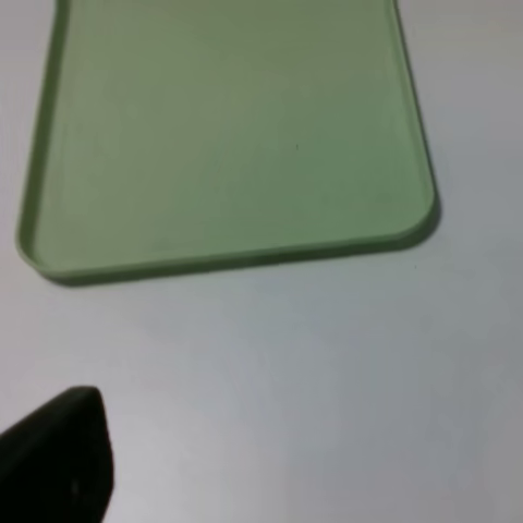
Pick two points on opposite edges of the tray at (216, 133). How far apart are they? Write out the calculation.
True span ~ 24.6 cm
Edge pixels: (34, 141), (424, 141)
Span in pixels = 424 - 34 = 390 px
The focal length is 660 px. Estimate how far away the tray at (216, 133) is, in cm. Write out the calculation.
Depth = focal length * true span / span in pixels = 660 * 24.6 / 390 = 41.6 cm
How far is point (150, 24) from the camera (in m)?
0.478
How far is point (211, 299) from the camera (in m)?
0.375
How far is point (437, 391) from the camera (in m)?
0.345
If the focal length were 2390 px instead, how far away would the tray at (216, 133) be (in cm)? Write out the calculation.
Depth = focal length * true span / span in pixels = 2390 * 24.6 / 390 = 150.8 cm
